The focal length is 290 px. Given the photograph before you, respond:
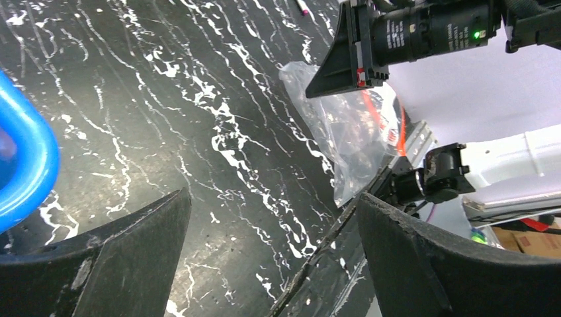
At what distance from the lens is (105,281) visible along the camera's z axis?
7.7 cm

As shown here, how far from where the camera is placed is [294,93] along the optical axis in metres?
0.49

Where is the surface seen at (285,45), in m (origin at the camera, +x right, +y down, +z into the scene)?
(0.018, -0.211, 0.522)

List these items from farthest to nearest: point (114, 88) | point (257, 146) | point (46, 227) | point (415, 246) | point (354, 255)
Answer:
point (354, 255), point (257, 146), point (114, 88), point (46, 227), point (415, 246)

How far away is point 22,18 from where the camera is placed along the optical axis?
0.28 metres

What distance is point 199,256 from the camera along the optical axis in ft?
1.04

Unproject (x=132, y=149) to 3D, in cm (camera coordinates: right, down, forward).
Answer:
(-15.4, -1.3, 30.8)

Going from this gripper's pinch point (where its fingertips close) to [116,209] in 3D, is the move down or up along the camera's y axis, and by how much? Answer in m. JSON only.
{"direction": "down", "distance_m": 0.029}

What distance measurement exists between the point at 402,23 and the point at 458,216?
2.031 ft

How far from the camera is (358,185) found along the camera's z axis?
0.52 metres

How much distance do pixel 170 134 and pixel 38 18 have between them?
17.3 centimetres

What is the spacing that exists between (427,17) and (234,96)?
25.4cm

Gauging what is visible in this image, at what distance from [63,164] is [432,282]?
31.0 cm

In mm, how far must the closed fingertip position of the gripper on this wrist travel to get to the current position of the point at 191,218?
202

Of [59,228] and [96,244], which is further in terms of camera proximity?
[59,228]

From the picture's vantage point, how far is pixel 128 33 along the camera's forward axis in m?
0.35

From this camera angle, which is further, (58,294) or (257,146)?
(257,146)

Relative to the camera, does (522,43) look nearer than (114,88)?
Yes

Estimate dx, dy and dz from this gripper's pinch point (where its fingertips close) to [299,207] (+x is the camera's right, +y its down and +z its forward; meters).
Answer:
(0.037, 0.049, 0.274)

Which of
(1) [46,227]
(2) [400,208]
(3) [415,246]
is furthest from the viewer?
(2) [400,208]

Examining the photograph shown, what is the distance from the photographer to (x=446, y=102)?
707 millimetres

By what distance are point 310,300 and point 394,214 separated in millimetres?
328

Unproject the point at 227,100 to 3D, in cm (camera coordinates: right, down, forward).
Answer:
(-6.8, -8.6, 40.5)

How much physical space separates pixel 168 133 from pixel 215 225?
12.2cm

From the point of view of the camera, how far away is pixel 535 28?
240 millimetres

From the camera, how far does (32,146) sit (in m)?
0.15

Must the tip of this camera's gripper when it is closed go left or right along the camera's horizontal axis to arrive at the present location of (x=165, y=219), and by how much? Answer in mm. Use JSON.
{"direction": "left", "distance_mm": 43}
